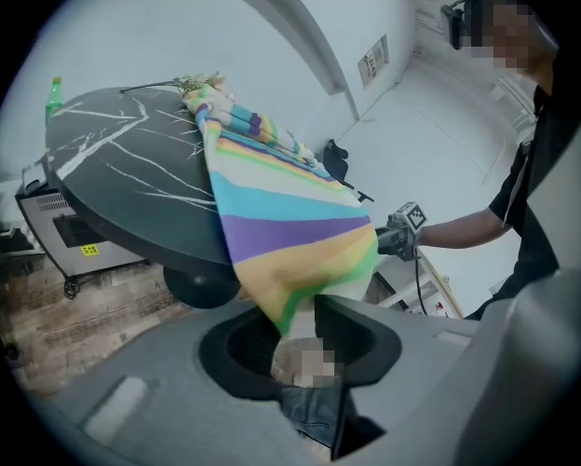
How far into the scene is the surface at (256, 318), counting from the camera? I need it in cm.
7.9
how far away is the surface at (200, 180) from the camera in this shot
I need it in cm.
10.2
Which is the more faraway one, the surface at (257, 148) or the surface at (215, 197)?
surface at (257, 148)
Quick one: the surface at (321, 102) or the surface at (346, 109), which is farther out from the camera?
surface at (346, 109)
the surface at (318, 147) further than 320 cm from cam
no
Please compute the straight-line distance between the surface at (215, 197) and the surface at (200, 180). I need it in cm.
2.9
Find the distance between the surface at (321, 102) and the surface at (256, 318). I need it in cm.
165.8
